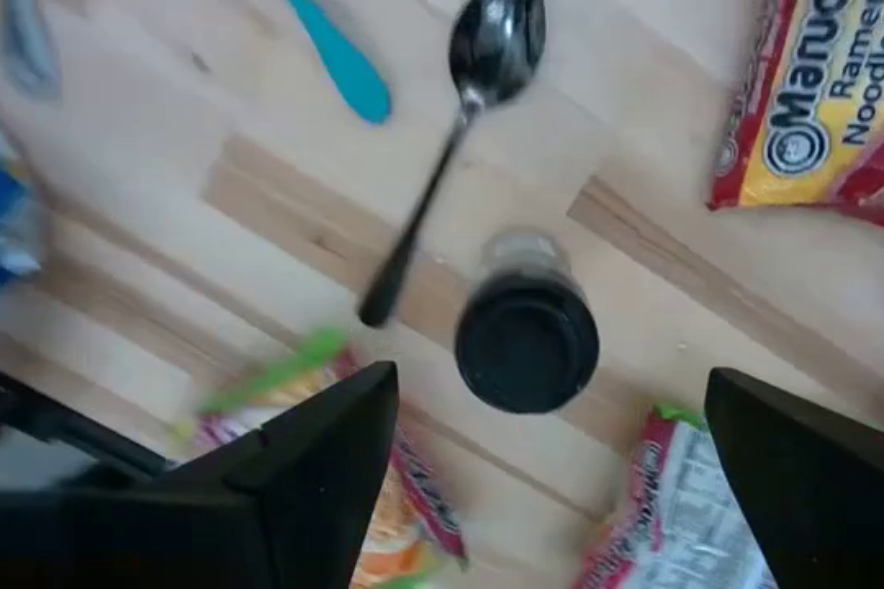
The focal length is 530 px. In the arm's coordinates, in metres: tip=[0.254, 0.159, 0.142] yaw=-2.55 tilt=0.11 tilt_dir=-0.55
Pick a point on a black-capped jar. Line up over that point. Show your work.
Black-capped jar: pixel (526, 334)
Spot straight below the gripper: (550, 318)
Error right in the image ≈ -0.007 m
Error up in the image ≈ -0.005 m
Image right, in the arm's axes = (cos(yaw), sin(yaw)) = (cos(-2.55), sin(-2.55)) = (-0.830, -0.558)
Image up, in the arm's axes = (-sin(yaw), cos(yaw)) = (0.558, -0.830)
Move = error right * image right + error up * image up = -0.007 * (-0.830, -0.558) + (-0.005) * (0.558, -0.830) = (0.003, 0.008) m
New position = tip + move = (0.254, 0.159) + (0.003, 0.008) = (0.257, 0.167) m
Distance to move = sqrt(0.003^2 + 0.008^2) = 0.009 m
Lined up already (within 0.02 m)? 0.009 < 0.02, so yes
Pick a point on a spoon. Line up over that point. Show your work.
Spoon: pixel (459, 139)
Spot straight below the gripper: (550, 318)
Error right in the image ≈ -0.040 m
Error up in the image ≈ 0.053 m
Image right, in the arm's axes = (cos(yaw), sin(yaw)) = (cos(-2.55), sin(-2.55)) = (-0.830, -0.558)
Image up, in the arm's axes = (-sin(yaw), cos(yaw)) = (0.558, -0.830)
Move = error right * image right + error up * image up = -0.040 * (-0.830, -0.558) + 0.053 * (0.558, -0.830) = (0.063, -0.022) m
New position = tip + move = (0.254, 0.159) + (0.063, -0.022) = (0.317, 0.137) m
Distance to move = sqrt(0.063^2 + (-0.022)^2) = 0.067 m
Lined up already (within 0.02 m)? 0.067 >= 0.02, so no
